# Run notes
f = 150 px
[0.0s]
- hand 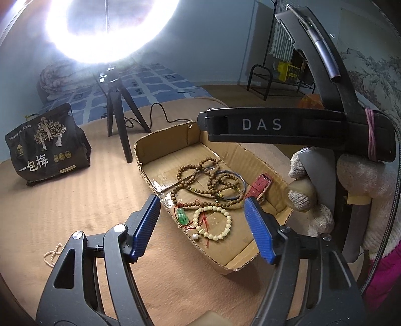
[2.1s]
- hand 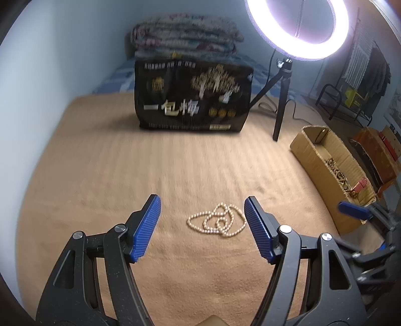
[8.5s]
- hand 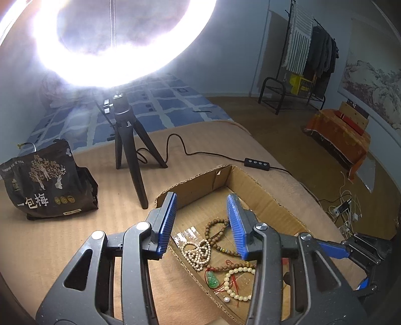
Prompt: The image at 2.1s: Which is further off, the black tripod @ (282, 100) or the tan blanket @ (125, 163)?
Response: the black tripod

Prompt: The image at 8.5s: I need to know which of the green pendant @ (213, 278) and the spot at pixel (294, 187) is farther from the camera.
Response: the spot at pixel (294, 187)

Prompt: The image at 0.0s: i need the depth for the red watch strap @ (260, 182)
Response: 22.3 cm

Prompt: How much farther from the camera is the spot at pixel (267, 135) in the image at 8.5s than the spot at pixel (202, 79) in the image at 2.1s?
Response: 94.2 cm

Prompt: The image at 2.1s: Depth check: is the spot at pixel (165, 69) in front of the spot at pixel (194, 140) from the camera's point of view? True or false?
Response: true

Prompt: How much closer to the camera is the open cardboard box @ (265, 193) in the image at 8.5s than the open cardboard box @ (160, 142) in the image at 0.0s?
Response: 5.6 cm

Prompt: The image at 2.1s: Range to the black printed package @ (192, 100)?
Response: 29.5 cm

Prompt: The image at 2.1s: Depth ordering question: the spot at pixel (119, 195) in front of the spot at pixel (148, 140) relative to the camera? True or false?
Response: true

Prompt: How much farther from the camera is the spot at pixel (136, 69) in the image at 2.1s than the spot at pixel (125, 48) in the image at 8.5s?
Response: 9.8 cm

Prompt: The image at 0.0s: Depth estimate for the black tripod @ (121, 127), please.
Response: 29.3 cm

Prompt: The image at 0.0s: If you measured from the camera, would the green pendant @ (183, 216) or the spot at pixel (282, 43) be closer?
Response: the green pendant @ (183, 216)

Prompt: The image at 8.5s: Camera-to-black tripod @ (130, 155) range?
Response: 23.8 cm

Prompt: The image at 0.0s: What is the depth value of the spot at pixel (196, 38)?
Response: 131.9 cm

